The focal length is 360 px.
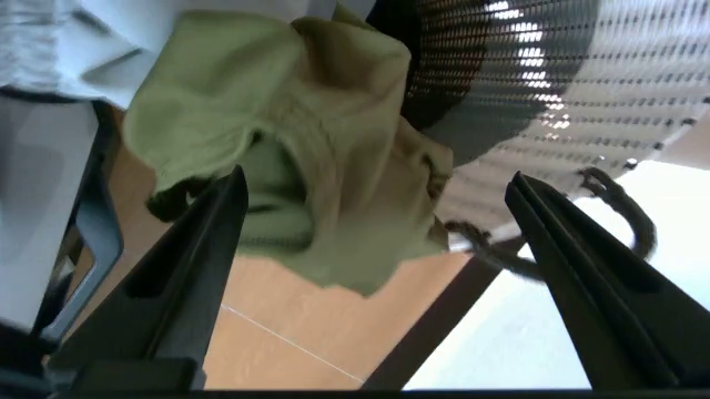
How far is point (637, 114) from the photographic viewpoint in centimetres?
37.7

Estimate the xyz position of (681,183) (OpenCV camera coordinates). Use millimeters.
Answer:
(617, -34, 670)

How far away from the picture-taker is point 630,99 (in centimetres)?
39.3

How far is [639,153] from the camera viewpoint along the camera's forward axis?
1.126 feet

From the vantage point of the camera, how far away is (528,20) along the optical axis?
1.623 ft

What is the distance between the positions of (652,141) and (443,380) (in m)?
0.741

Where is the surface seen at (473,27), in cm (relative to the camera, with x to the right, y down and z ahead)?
(18.5, -27.0, 55.4)

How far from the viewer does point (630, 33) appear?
1.307 feet

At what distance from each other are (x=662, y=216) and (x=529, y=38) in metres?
0.469

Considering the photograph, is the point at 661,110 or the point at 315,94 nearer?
the point at 315,94

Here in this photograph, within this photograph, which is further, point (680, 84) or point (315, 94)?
point (680, 84)

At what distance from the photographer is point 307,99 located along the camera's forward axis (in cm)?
16.4

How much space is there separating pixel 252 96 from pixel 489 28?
0.503m

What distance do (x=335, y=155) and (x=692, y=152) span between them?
77.8 centimetres

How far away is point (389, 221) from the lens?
197 mm

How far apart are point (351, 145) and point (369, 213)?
0.125 feet

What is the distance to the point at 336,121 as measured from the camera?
169 mm

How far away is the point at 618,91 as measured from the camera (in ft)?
1.328

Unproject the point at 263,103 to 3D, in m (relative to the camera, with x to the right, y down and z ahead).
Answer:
(-0.039, -0.042, 0.156)

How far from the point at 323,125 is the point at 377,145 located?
30mm

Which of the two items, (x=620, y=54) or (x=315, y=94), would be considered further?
(x=620, y=54)
